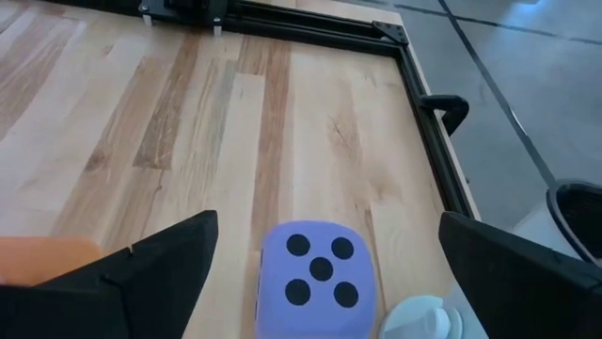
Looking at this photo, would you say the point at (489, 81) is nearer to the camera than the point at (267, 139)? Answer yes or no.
No.
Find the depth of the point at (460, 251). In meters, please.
0.09m.
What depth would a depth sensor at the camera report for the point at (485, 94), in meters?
2.14m.
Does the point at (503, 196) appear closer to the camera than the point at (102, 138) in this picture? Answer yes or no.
No.
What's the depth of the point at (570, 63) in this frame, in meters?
2.66m.
